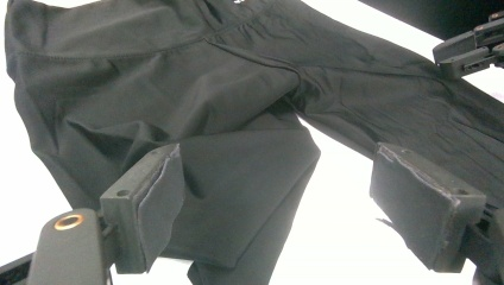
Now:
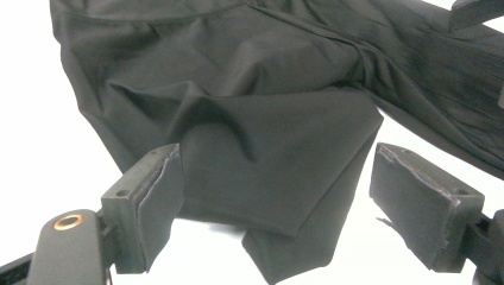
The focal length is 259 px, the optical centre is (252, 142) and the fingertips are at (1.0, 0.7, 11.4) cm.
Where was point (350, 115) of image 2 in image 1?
[288, 152]
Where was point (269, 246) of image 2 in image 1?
[210, 277]
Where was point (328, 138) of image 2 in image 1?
[268, 171]
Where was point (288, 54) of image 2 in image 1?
[239, 88]
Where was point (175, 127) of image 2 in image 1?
[126, 167]
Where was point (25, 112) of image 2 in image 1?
out of view
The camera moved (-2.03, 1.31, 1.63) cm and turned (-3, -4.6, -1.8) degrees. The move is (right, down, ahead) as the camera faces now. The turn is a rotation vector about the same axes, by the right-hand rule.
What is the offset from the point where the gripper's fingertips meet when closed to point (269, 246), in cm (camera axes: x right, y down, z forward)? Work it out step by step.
In image 1: (210, 277)
Lens distortion: small
Without the rotation = (210, 277) rotated by (3, 4.6, 1.8) degrees = (228, 258)
Disparity in x = 228 − 269 = -41 px
Pixels from centre = 228 − 252 = -24 px
Depth = (focal length × move right − pixels from centre × move ahead) ÷ disparity = (259 × (-2.03) − (-24) × 1.63) ÷ (-41) = (-525.77 − (-39.12)) ÷ (-41) = -486.65 ÷ (-41) = 11.9 cm
Right of the camera = (x − centre x) × depth ÷ focal length = (269 − 252) × 11.9 ÷ 259 = 0.8 cm
Down from the camera = (y − centre y) × depth ÷ focal length = (246 − 142) × 11.9 ÷ 259 = 4.8 cm
From the fingertips = (right, down, depth) − fingertips = (0.8, 4.8, 11.9) − (1.0, 0.7, 11.4) = (-0.2, 4.1, 0.5) cm
Between the fingers? no
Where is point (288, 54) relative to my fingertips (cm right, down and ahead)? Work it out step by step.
In image 1: (239, 88)
Lens distortion: small
Without the rotation = (239, 88) rotated by (3, 4.6, 1.8) degrees = (262, 74)
Disparity in x = 262 − 288 = -26 px
Pixels from centre = 262 − 252 = 10 px
Depth = (focal length × move right − pixels from centre × move ahead) ÷ disparity = (259 × (-2.03) − 10 × 1.63) ÷ (-26) = (-525.77 − 16.3) ÷ (-26) = -542.07 ÷ (-26) = 20.8 cm
Right of the camera = (x − centre x) × depth ÷ focal length = (288 − 252) × 20.8 ÷ 259 = 2.9 cm
Down from the camera = (y − centre y) × depth ÷ focal length = (54 − 142) × 20.8 ÷ 259 = -7.1 cm
From the fingertips = (right, down, depth) − fingertips = (2.9, -7.1, 20.8) − (1.0, 0.7, 11.4) = (1.9, -7.8, 9.4) cm
Between the fingers? no
